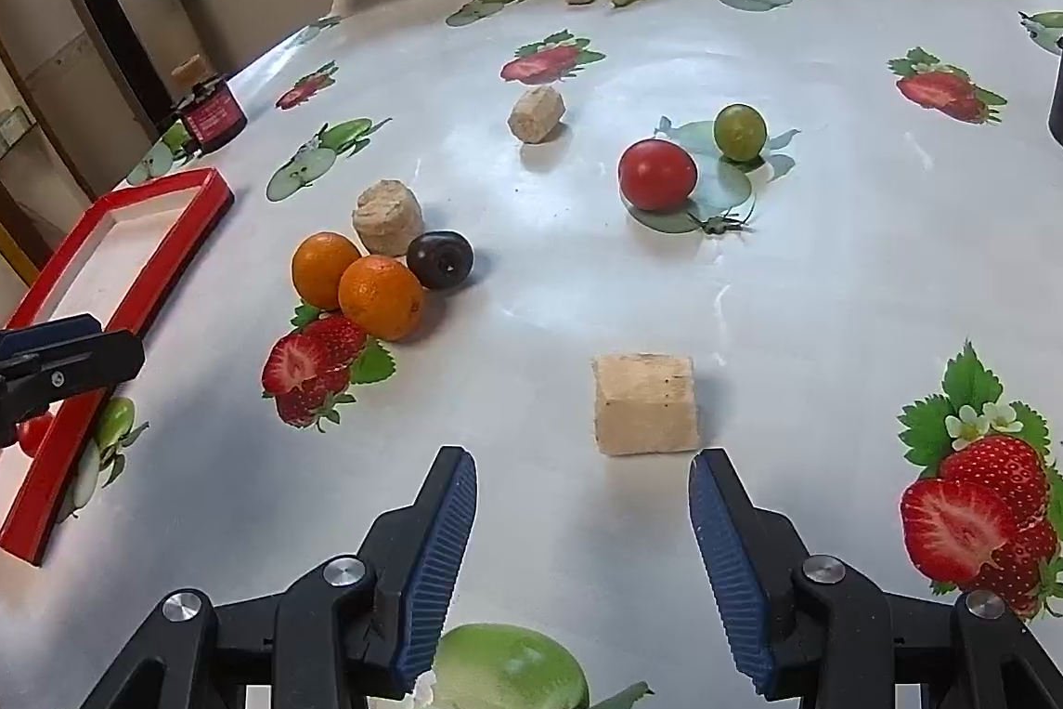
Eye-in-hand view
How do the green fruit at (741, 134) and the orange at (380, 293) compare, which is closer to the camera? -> The orange, I think.
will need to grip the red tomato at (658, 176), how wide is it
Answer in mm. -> roughly 33 mm
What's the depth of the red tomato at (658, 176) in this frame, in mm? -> It's 231 mm away.
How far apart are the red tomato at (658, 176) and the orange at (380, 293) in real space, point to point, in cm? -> They're about 12.2 cm apart.
